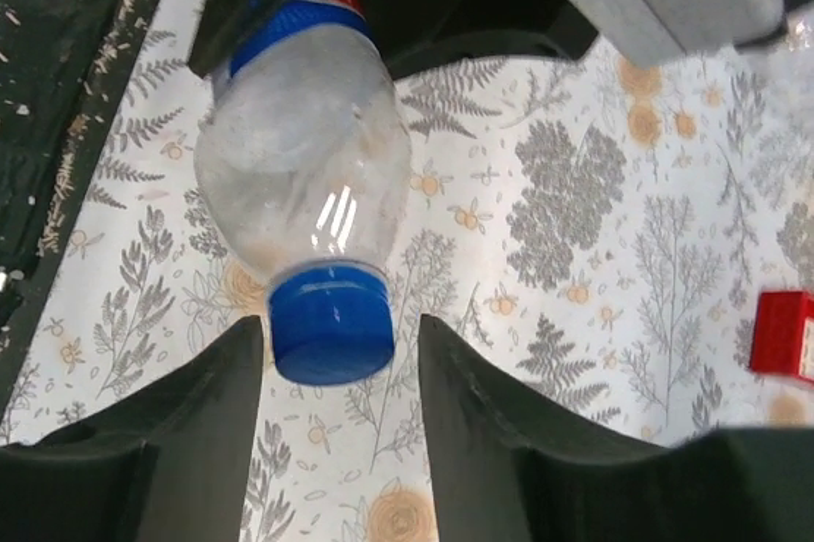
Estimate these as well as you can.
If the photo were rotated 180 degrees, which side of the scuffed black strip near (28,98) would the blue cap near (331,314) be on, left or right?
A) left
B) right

A

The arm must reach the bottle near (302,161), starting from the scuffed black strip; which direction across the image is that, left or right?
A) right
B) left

A

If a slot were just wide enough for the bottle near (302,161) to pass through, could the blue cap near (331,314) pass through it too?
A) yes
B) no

A

